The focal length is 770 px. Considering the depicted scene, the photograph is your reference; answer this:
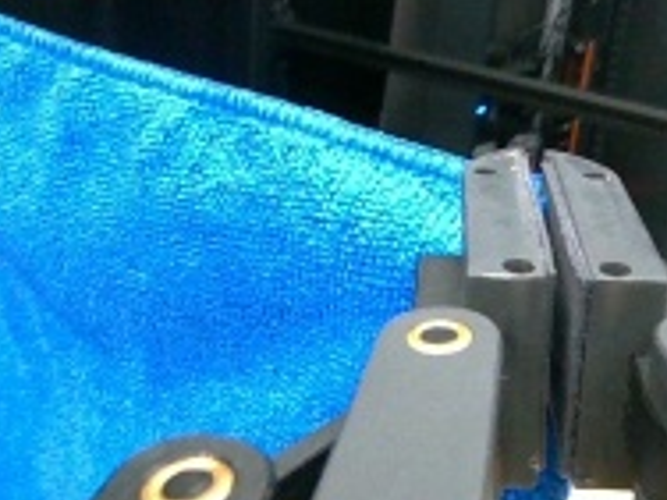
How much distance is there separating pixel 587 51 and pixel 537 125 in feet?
0.794

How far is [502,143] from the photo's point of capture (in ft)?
6.371

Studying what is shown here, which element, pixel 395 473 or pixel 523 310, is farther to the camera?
pixel 523 310

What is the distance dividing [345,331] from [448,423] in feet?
0.290

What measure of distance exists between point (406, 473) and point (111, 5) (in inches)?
58.28

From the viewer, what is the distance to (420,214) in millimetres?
131

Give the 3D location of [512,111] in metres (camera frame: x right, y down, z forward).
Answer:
(0.478, -0.369, 1.991)

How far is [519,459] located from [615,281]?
0.91 inches

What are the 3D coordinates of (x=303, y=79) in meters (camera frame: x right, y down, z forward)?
(-0.058, -0.358, 1.627)

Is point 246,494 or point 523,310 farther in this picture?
point 523,310

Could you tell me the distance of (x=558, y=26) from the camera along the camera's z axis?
1991mm

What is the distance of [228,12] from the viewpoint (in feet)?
5.201

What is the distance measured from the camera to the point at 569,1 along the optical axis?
197.2 centimetres

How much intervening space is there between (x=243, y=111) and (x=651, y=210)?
159.1cm

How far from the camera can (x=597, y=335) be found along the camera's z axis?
0.078 m

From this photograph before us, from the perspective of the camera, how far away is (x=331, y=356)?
0.507 ft

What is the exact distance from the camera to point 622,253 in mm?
81

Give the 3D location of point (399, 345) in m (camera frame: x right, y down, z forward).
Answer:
(0.006, 0.009, 0.072)

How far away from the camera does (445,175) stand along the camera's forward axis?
0.425 feet
